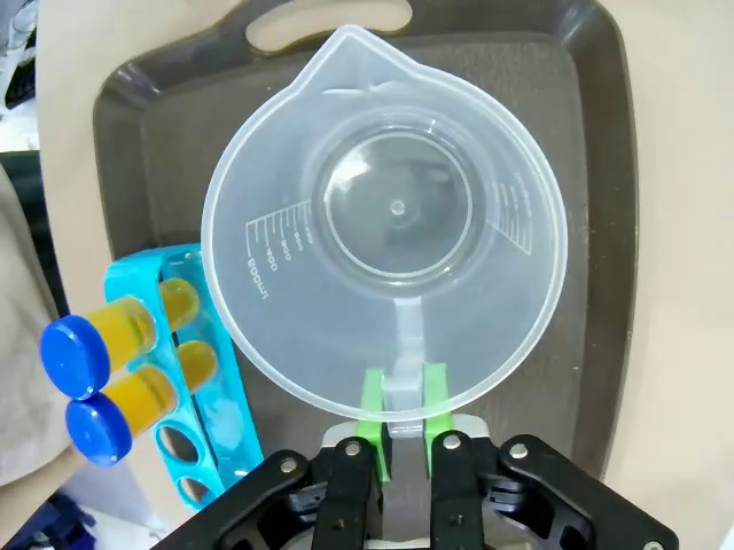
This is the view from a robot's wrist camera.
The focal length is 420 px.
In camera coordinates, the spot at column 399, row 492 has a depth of 26.7 centimetres.
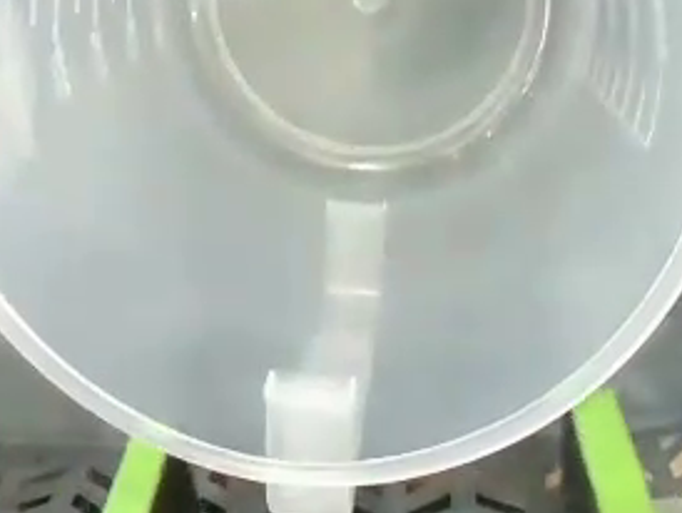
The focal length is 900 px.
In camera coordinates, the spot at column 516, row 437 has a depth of 10.6 centimetres.
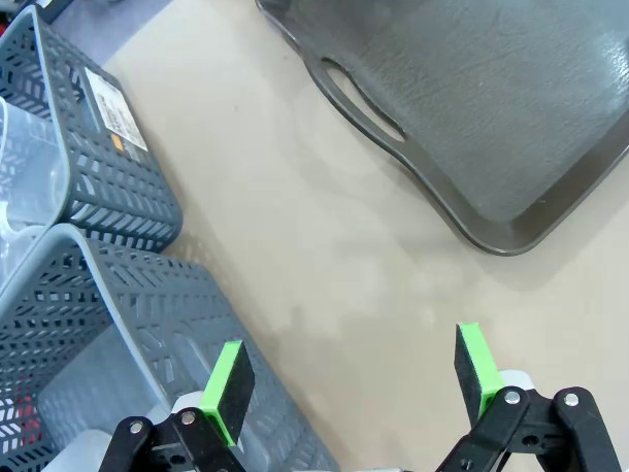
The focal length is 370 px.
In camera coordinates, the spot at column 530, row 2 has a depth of 22.6 centimetres.
